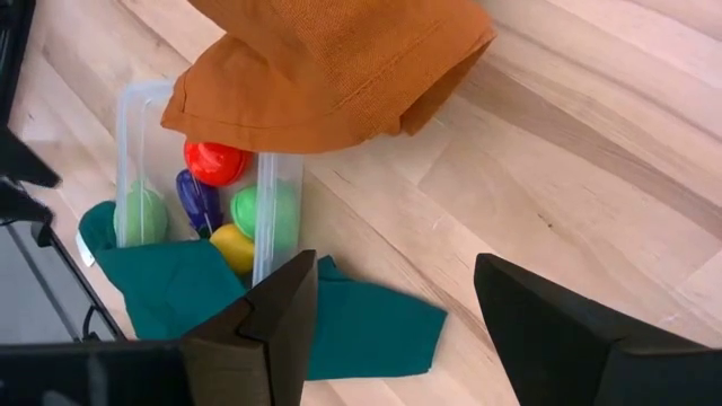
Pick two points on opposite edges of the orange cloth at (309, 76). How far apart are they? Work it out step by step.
Real size: about 20.0 cm
Edge pixels: (179, 76), (463, 76)
Apparent size = 463 - 179 = 284 px
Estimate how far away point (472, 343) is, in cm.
25.8
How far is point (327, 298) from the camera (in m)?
0.289
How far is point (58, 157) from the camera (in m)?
0.502
